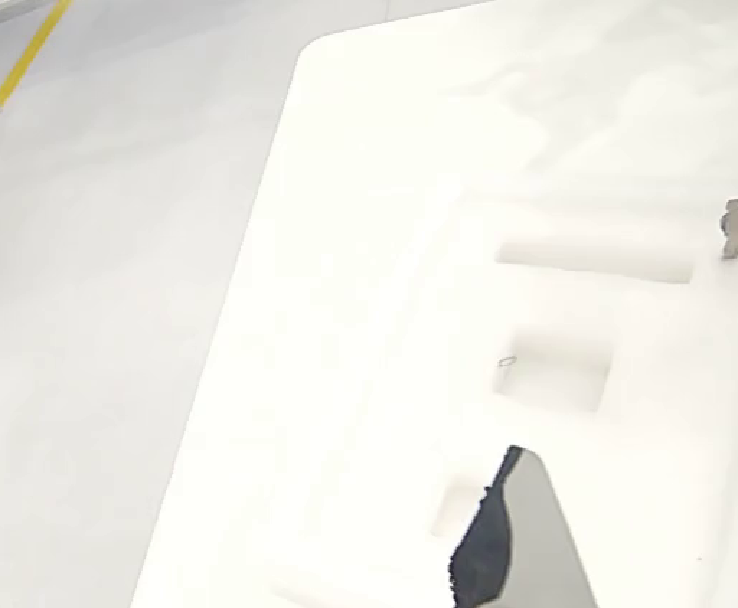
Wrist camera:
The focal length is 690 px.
Distance from camera: which is greater, point x=283, y=195 or point x=218, y=209?
Point x=218, y=209 lies farther out.
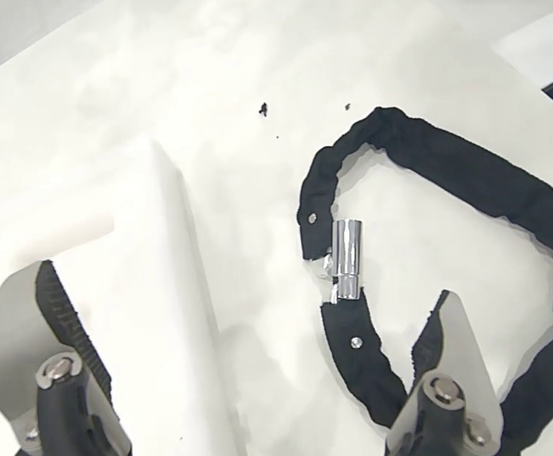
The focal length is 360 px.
Distance from camera: which is greater, the foam tray located at x=149, y=232 or point x=240, y=141?
Point x=240, y=141 lies farther out.
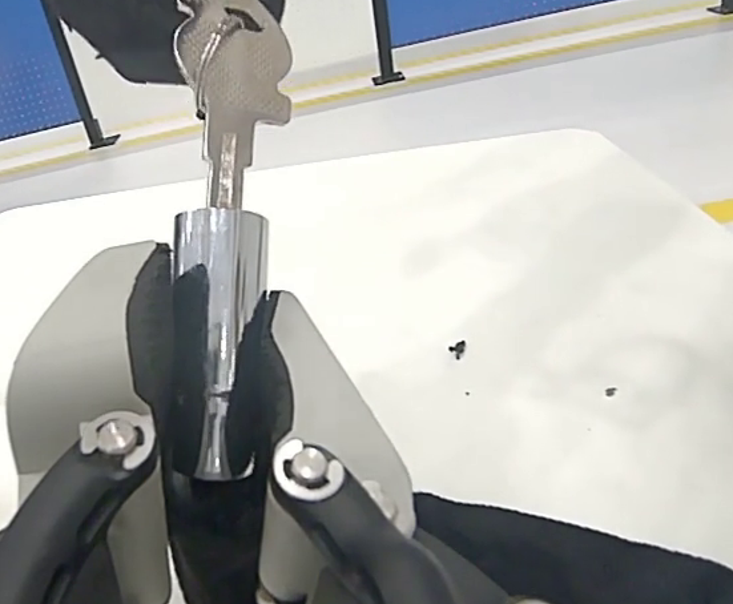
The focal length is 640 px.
Distance from camera: which is greater, point x=418, y=402 or point x=631, y=3?
Point x=631, y=3 lies farther out.
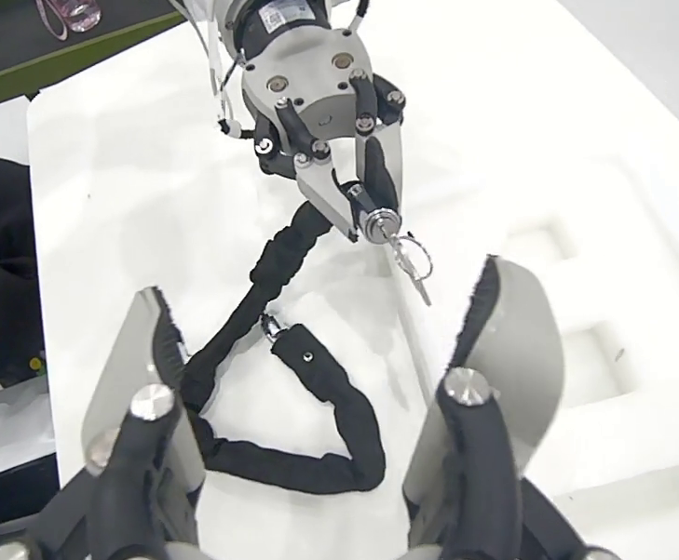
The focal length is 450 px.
Distance from camera: which is greater, the lock located at x=381, y=220 or point x=317, y=356?
Point x=317, y=356 lies farther out.
